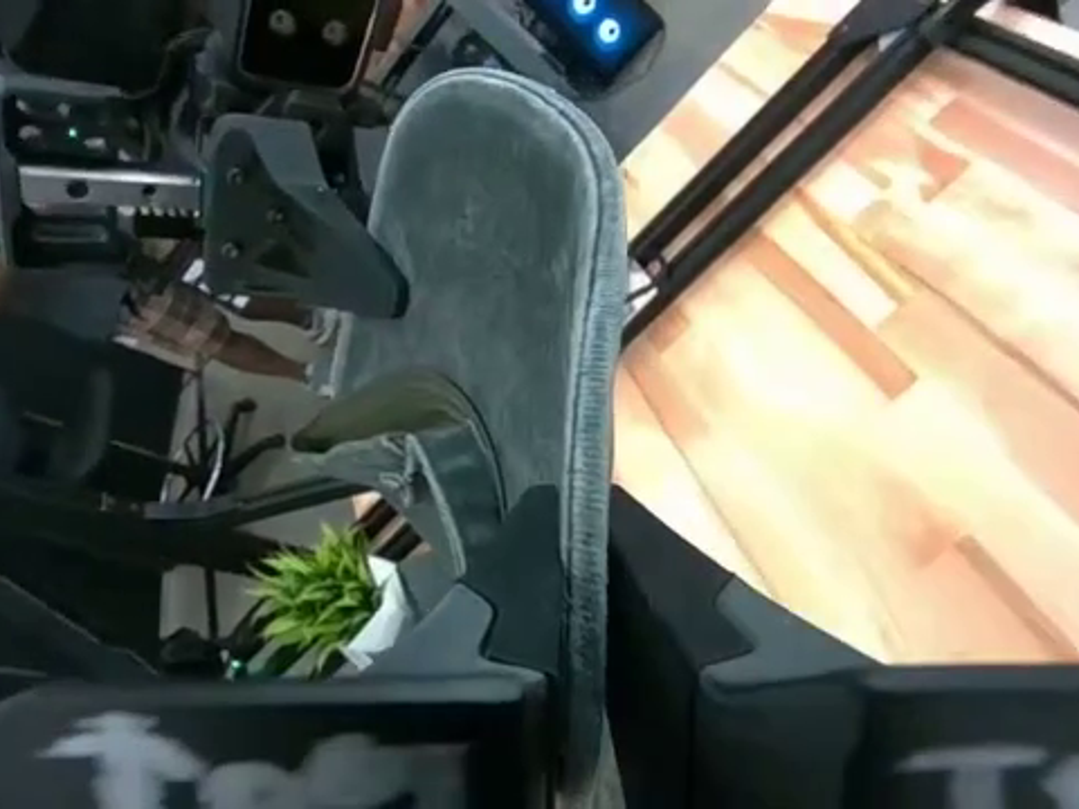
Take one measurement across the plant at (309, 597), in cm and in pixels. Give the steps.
Physical size ≈ 11.9 cm
Endpoints: (270, 640), (363, 539)
Apparent size = √((363 − 270)² + (640 − 539)²) = 137 px
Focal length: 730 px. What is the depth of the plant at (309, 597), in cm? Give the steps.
Depth = focal length × physical size ÷ apparent size = 730 × 11.9 ÷ 137 = 63.4 cm
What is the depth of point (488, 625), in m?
0.065
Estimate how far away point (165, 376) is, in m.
3.251
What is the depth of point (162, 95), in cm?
25.2
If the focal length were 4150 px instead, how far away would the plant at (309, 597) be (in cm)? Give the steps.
Depth = focal length × physical size ÷ apparent size = 4150 × 11.9 ÷ 137 = 360.5 cm
